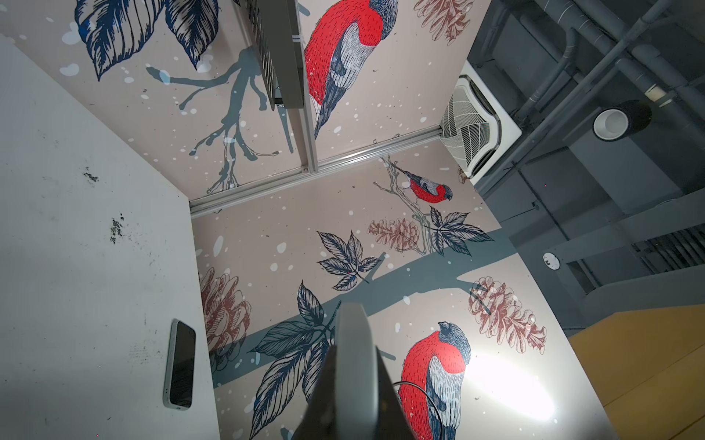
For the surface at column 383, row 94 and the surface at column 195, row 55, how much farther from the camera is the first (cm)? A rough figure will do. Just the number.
27

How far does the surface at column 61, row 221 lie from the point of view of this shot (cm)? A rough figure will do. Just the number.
35

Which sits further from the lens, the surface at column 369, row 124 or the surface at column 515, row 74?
surface at column 515, row 74

